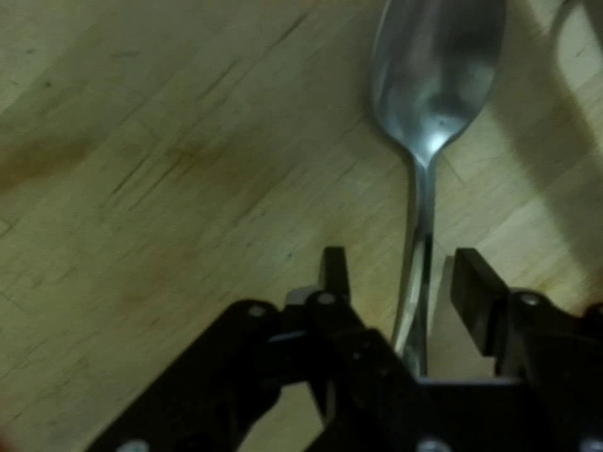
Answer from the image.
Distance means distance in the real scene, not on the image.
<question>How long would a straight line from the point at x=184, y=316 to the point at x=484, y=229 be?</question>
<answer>Roughly 0.116 m.</answer>
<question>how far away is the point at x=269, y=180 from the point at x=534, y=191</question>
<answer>I'd say 0.100 m.</answer>
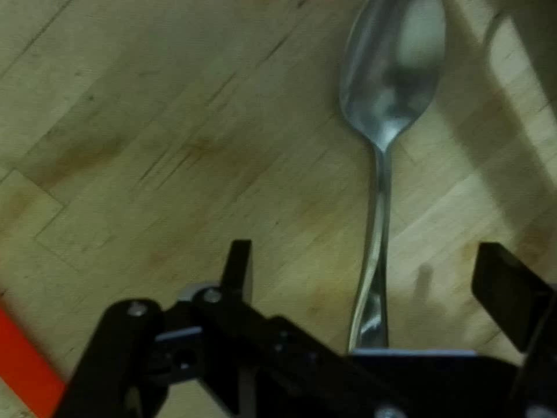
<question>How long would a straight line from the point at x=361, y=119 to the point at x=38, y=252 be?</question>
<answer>Roughly 0.147 m.</answer>
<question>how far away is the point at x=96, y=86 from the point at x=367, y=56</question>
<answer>I'd say 0.103 m.</answer>
